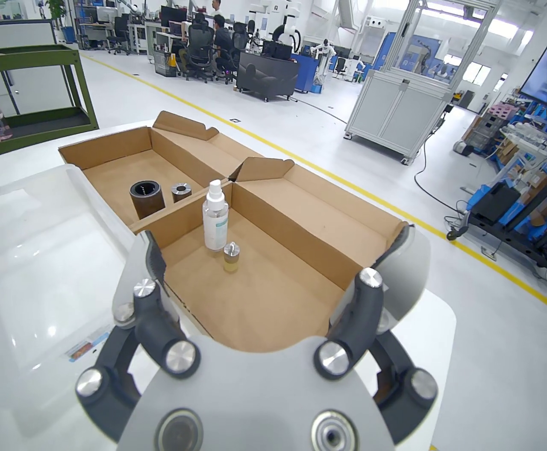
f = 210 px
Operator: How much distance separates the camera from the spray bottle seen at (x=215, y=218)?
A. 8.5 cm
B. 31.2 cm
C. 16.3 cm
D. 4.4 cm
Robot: B
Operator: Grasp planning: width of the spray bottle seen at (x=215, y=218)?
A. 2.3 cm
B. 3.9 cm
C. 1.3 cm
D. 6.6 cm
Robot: B
